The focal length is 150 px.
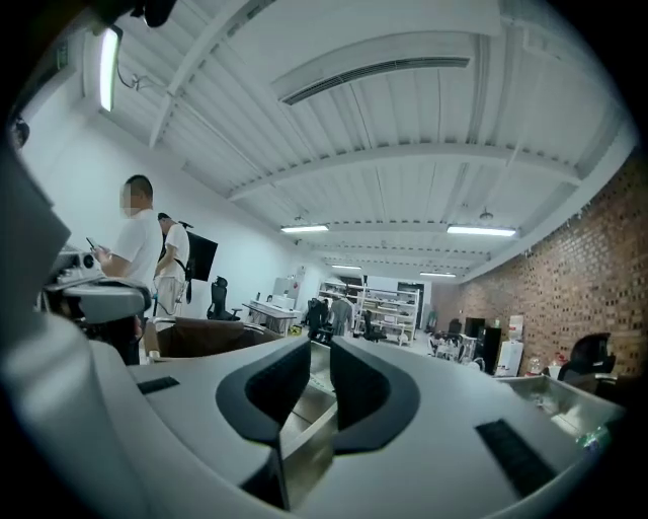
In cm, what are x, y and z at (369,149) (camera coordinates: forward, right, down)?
(149.1, 51.9, -124.3)

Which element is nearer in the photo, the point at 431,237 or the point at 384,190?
the point at 384,190

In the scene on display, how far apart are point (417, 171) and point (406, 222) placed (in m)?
1.295

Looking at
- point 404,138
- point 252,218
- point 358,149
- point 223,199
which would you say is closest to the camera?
point 404,138

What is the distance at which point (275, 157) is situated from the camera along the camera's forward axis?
6.128ft

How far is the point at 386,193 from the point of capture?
2164 mm

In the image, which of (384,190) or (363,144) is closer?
(363,144)

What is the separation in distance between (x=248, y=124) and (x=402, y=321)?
5.291 m

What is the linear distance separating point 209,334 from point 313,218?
3.277 metres

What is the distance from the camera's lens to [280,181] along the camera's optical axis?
2083mm

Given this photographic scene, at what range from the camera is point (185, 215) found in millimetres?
2171

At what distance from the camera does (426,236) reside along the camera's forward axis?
296.7 centimetres

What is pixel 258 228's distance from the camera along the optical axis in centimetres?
365.7

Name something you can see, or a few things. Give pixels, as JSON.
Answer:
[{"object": "steel divider", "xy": [304, 431]}]

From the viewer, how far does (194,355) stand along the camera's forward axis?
383mm

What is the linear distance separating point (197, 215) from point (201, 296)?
1569mm

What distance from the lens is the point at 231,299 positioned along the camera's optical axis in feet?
10.097

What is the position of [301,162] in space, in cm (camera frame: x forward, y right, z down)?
(190.8, -31.3, -132.9)
